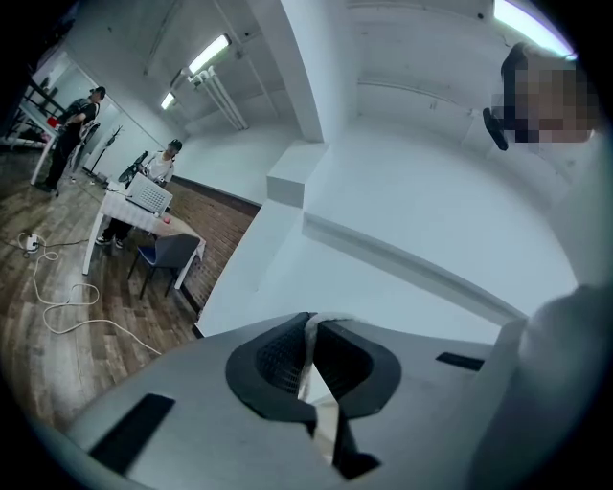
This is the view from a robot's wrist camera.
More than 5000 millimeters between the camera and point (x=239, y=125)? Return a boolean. False
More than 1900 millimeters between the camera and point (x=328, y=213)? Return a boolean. False
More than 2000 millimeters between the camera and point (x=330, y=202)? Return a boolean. False
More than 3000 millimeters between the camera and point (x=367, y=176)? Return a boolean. False
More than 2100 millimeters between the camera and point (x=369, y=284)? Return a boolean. False
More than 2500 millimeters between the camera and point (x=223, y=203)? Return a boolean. False
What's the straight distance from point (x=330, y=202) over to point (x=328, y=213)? Roughly 113 millimeters.
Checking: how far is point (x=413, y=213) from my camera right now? Roughly 950 millimeters.
